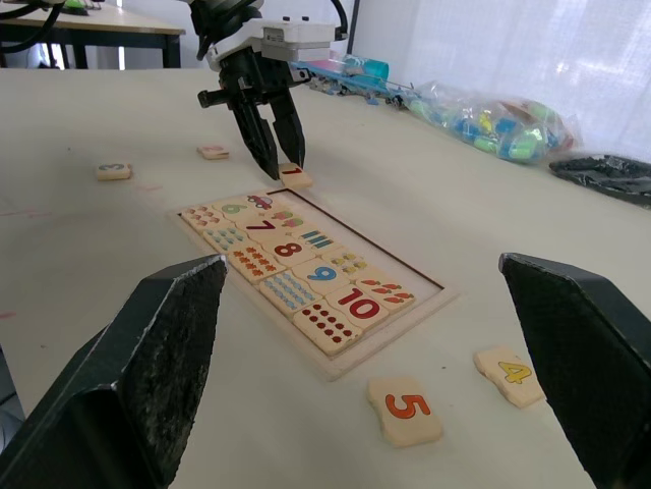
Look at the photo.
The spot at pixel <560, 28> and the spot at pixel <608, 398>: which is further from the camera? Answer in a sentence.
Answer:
When the spot at pixel <560, 28> and the spot at pixel <608, 398> are compared by camera distance, the farther is the spot at pixel <560, 28>.
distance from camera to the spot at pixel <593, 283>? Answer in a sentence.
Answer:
The spot at pixel <593, 283> sits 73 mm from the camera.
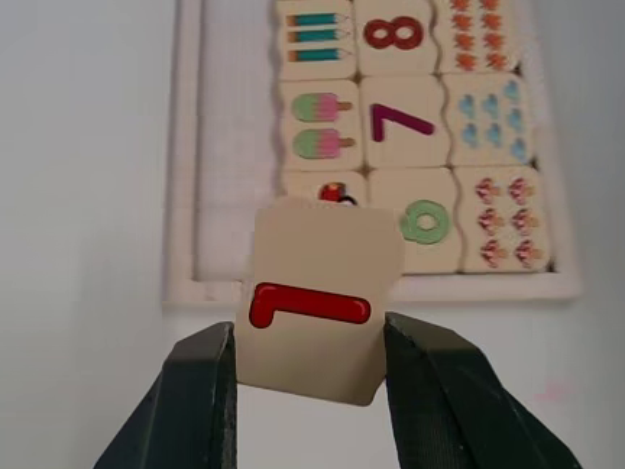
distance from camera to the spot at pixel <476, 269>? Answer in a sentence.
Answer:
The spot at pixel <476, 269> sits 185 mm from the camera.
